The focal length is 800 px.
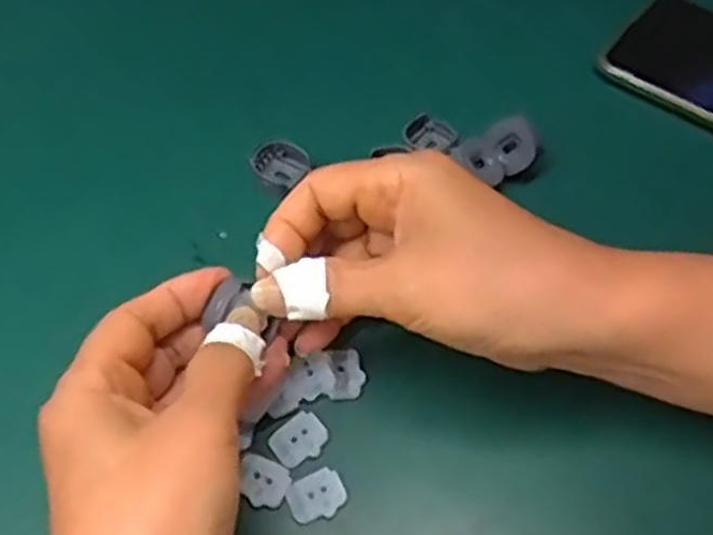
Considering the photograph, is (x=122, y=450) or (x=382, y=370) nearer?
(x=122, y=450)

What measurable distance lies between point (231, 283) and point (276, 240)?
0.077 feet

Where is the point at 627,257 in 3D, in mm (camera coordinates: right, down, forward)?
(94, -3, 278)

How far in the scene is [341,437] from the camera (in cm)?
31.6

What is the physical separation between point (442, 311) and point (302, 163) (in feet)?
0.505

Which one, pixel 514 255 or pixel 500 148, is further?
pixel 500 148

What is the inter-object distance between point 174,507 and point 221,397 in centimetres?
4.1

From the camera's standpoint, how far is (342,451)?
1.026 ft

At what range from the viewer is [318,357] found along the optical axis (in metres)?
0.331

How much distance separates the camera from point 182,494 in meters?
0.223

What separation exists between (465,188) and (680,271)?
0.256 ft

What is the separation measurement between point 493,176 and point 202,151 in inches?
17.81

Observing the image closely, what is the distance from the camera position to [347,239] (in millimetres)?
320

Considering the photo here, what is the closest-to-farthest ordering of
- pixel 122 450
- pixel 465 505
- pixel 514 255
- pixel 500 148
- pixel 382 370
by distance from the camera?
pixel 122 450, pixel 514 255, pixel 465 505, pixel 382 370, pixel 500 148

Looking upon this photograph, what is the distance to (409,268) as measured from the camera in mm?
270

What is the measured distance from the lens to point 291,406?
1.061ft

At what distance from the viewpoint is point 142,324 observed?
28.1cm

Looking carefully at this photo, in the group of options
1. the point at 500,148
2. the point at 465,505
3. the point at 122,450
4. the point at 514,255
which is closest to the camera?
the point at 122,450

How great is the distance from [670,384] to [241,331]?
15.5 cm

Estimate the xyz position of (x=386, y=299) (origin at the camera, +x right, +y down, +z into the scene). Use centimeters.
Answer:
(1.0, 1.1, 27.5)

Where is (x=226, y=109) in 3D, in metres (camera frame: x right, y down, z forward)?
(-0.124, -0.151, 0.762)

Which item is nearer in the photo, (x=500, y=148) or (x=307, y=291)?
(x=307, y=291)

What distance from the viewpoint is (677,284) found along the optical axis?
27.1cm
